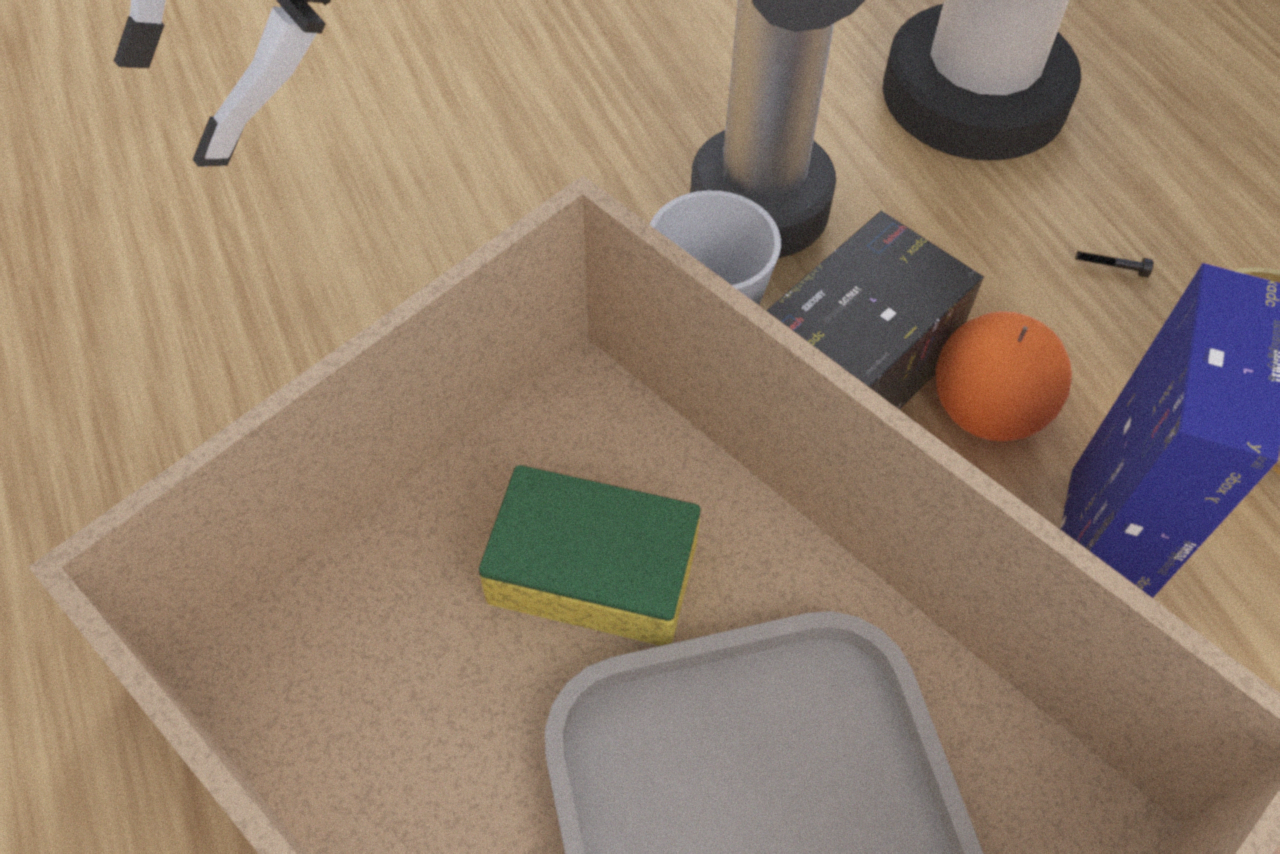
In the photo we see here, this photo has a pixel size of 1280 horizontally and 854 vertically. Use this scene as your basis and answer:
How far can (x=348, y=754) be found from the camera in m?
0.54

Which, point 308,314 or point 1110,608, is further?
point 308,314

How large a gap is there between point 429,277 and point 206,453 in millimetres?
236

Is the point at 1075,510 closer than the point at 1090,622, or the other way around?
the point at 1090,622

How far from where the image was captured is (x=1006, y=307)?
2.246ft

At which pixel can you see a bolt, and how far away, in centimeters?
(1118, 262), 69.4 centimeters

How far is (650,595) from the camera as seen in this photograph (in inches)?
21.21

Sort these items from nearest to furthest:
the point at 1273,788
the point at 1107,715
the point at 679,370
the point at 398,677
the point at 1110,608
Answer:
the point at 1273,788 → the point at 1110,608 → the point at 1107,715 → the point at 398,677 → the point at 679,370

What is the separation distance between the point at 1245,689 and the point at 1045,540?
88mm

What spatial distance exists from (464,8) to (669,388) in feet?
1.20

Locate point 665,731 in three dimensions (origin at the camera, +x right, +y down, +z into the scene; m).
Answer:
(0.012, 0.141, 0.540)

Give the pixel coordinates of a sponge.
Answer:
[591,554]

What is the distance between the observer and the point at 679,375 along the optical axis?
2.002 feet

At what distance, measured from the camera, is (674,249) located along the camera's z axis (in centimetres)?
54.8

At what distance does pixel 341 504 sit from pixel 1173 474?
1.239 feet

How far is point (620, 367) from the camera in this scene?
25.78 inches

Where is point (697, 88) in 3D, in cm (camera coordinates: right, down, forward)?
(3.9, -22.7, 78.3)

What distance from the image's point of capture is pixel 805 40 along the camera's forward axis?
587 millimetres

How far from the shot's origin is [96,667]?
22.05 inches
